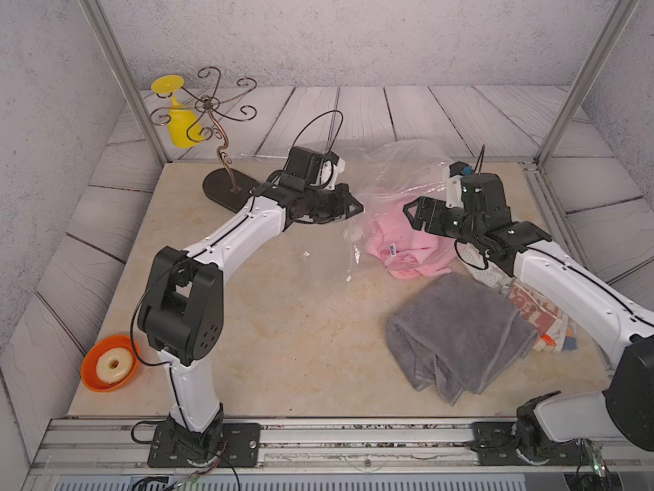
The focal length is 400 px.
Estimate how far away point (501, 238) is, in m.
0.60
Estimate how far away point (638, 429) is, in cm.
43.6
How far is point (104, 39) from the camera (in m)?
0.94
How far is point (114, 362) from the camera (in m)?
0.82
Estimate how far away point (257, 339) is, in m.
0.88
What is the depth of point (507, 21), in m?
0.95
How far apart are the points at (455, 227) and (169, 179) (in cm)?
86.5
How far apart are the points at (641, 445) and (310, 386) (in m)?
0.56
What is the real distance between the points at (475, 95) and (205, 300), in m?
0.92
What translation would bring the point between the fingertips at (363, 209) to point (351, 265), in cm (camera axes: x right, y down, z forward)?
-3.0, 11.4, -4.9
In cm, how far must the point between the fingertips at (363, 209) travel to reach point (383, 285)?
21.5
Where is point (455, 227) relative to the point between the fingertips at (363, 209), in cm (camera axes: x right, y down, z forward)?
15.3, 2.5, -15.8
